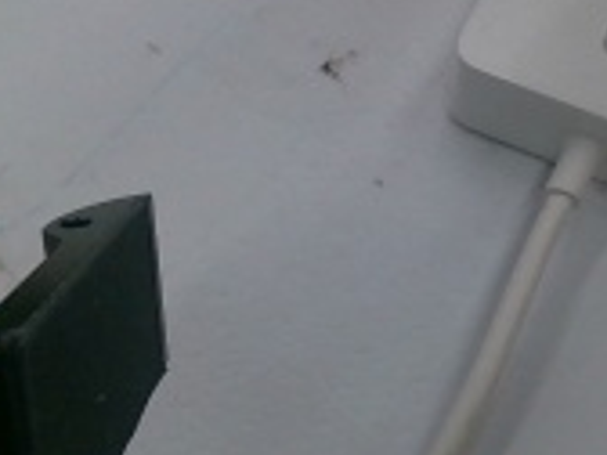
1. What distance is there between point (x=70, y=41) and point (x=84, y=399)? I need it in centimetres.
20.3 cm
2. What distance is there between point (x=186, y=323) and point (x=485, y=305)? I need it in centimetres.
8.2 cm
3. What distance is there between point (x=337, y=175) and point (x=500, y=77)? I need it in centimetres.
5.5 cm
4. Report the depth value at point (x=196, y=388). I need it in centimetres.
20.9 cm
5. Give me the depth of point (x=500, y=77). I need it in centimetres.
20.6 cm
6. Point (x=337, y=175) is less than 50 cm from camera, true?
Yep
